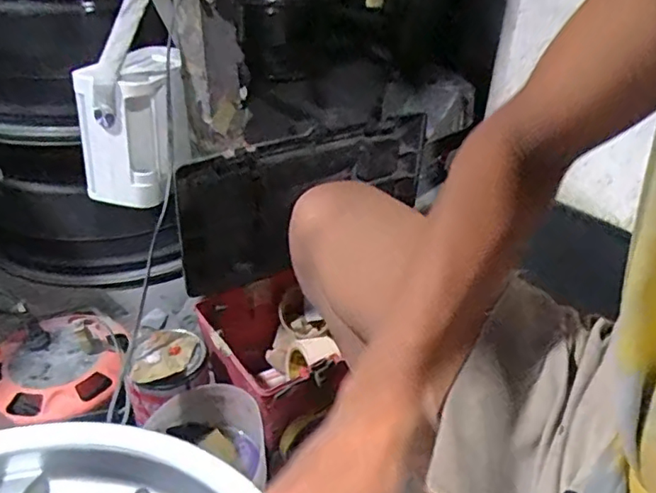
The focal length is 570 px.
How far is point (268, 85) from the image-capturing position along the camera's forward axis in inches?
60.78

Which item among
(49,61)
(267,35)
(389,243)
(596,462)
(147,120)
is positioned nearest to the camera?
(596,462)

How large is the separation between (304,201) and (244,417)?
0.317 m

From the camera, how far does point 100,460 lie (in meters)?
0.495

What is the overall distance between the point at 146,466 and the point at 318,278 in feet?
0.717

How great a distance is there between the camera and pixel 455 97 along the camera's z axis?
4.196ft

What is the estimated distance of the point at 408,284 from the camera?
0.418 m

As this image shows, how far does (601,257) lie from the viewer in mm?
698

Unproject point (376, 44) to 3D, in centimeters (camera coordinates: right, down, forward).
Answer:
(13.9, -57.8, 163.4)

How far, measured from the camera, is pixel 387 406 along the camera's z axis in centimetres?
37.2

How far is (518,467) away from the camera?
1.365 feet

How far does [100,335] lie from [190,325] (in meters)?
0.130

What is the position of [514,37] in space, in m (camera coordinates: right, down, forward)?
(0.230, -0.257, 0.704)

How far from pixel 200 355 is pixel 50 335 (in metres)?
0.225

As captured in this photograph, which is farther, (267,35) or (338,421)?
(267,35)

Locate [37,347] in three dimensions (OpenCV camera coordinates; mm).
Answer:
(-396, 137, 770)

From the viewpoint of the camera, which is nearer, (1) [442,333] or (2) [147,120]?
(1) [442,333]

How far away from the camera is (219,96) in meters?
0.709

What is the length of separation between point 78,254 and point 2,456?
1.882 ft

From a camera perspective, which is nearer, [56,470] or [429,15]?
[56,470]

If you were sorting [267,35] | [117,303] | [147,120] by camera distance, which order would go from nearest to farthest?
[147,120]
[117,303]
[267,35]

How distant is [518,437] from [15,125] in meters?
0.817

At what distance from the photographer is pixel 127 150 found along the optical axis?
66.5cm
